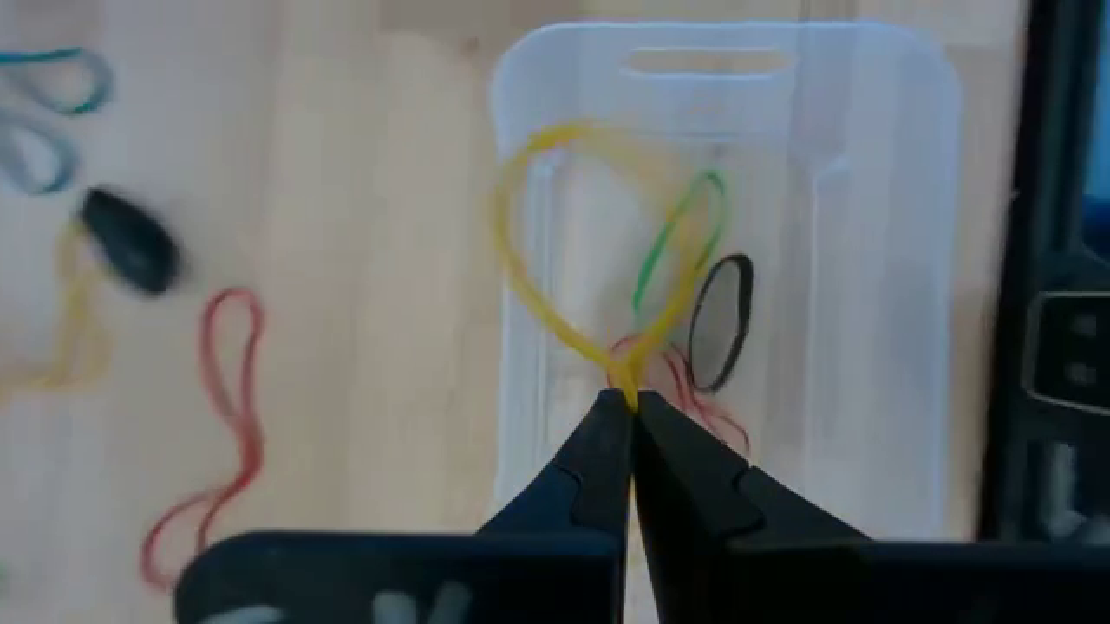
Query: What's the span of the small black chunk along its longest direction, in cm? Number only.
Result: 5.2
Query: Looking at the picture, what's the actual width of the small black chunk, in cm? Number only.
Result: 2.7
